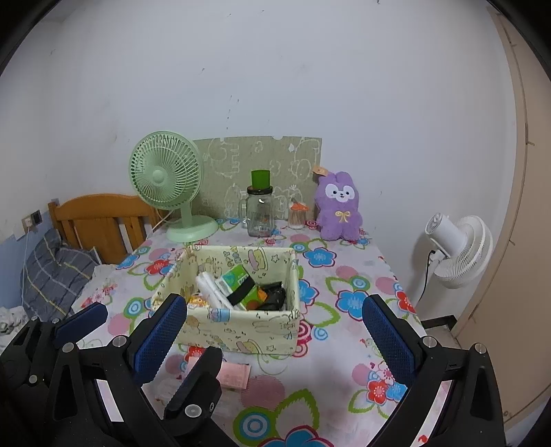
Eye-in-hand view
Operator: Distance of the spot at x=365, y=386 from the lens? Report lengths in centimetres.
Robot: 21.7
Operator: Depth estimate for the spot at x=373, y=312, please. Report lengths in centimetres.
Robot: 9.5
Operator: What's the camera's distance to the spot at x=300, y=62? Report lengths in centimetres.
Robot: 49.7
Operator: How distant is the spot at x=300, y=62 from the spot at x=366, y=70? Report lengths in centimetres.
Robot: 22.1
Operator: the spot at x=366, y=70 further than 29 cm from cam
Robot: Yes
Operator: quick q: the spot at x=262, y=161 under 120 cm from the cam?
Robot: Yes
